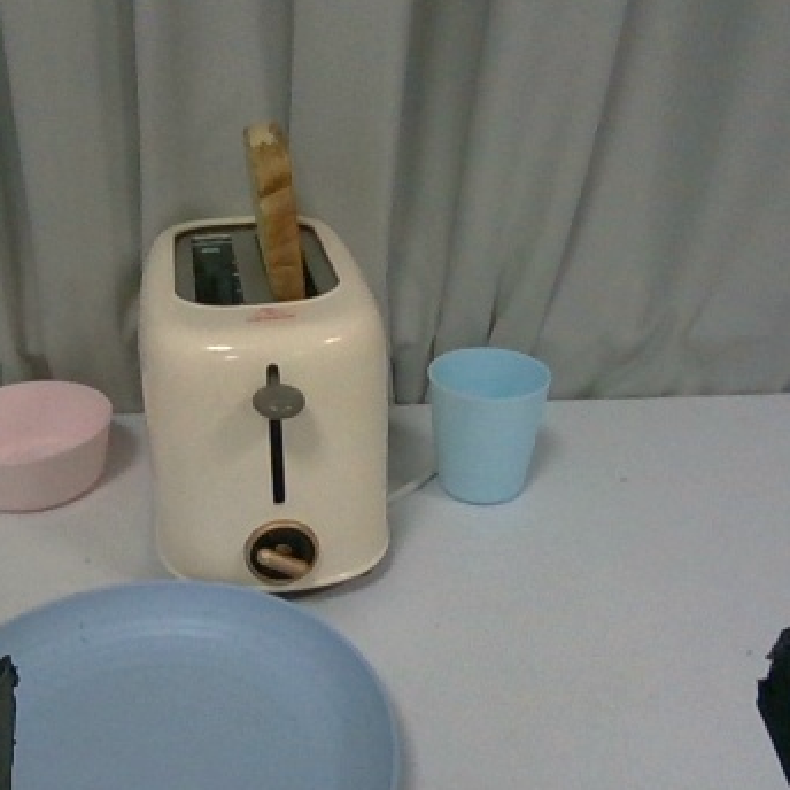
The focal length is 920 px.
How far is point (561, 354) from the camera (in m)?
0.693
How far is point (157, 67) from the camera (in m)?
0.553
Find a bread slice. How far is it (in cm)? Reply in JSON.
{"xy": [269, 171], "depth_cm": 47.8}
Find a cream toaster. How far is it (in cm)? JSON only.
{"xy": [265, 386], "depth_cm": 44.4}
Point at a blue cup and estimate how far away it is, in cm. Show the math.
Pixel: (478, 467)
Opposite edges: (489, 347), (489, 504)
Size in pixels = 504 - 347 = 157 px
Physical size ≈ 10.5 cm
Distance = focal length × physical size / size in pixels = 920 × 10.5 / 157 = 61.5 cm
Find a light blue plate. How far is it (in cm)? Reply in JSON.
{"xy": [210, 754], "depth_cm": 42.0}
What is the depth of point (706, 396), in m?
0.726
